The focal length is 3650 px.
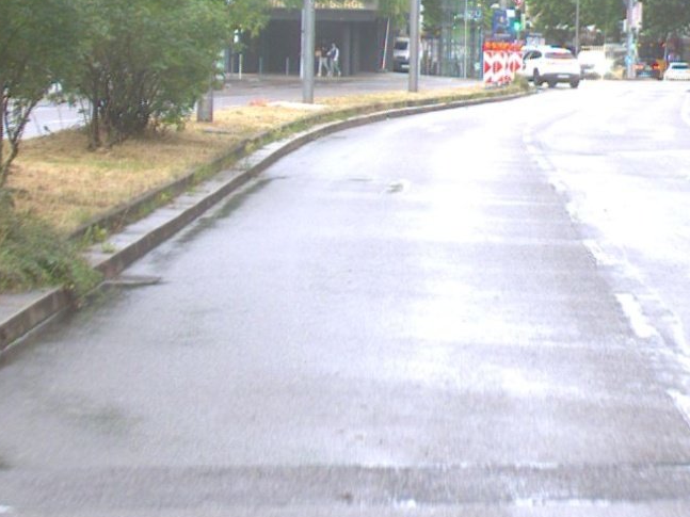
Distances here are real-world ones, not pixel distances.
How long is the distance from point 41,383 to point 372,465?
3997 mm

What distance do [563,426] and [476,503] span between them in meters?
2.64

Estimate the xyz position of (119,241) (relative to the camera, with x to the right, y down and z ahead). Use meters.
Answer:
(-1.59, -0.12, 25.89)

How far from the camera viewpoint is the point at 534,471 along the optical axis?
1387 cm

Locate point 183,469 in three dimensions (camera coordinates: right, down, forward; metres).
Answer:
(-0.60, 0.79, 13.80)

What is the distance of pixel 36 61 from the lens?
28.7 metres

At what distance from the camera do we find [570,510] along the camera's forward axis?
1252cm

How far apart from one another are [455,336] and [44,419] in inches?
185

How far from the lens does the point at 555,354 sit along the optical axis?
749 inches

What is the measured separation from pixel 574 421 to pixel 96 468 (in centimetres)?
255

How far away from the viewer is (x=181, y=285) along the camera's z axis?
24.7 m

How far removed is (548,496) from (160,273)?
12623 millimetres

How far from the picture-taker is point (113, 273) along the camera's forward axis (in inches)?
898

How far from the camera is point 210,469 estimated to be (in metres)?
14.0

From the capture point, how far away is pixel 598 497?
42.8ft

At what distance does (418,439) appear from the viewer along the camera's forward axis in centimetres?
1491

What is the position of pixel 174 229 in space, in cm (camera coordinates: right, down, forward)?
(-130, -22, 2803)
